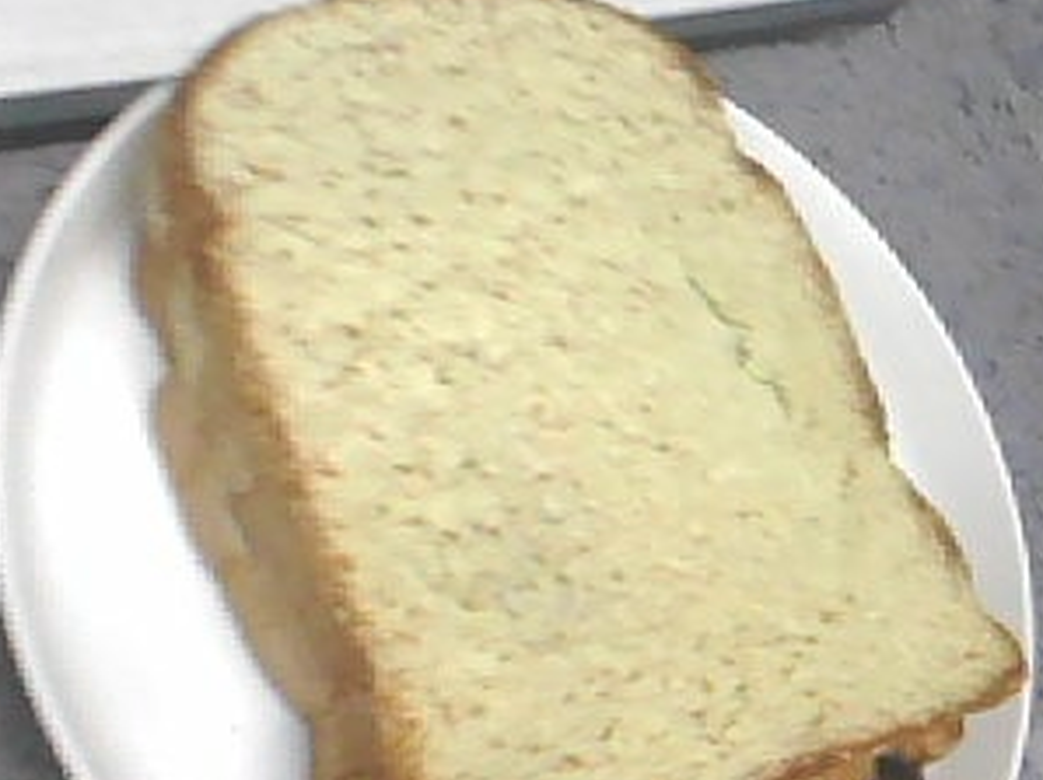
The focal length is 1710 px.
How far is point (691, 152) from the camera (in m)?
0.279
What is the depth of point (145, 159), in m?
0.263
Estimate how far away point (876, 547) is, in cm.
27.1
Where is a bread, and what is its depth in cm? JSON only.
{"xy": [551, 512], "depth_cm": 24.2}
